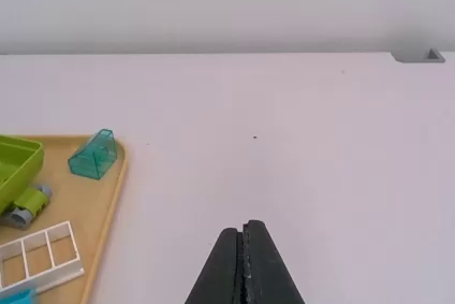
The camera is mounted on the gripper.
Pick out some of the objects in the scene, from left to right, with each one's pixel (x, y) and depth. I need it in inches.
1. gray toy wheel: [20, 218], 12.3 in
2. translucent teal block: [99, 153], 14.6 in

